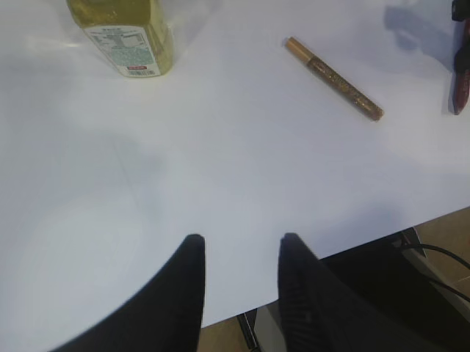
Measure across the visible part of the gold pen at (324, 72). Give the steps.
Real size ≈ 12.9 cm
Edges: (286, 41), (380, 117)
Size in pixels = √((380 − 286)² + (117 − 41)²) = 121 px
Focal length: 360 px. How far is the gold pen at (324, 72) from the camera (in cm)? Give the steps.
Distance from the camera = focal length × real size ÷ size in pixels = 360 × 12.9 ÷ 121 = 38.4 cm
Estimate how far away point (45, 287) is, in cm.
37.6
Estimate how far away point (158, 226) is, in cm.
38.5
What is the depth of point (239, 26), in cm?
39.9
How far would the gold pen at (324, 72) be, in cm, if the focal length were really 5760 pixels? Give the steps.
Distance from the camera = focal length × real size ÷ size in pixels = 5760 × 12.9 ÷ 121 = 614.1 cm
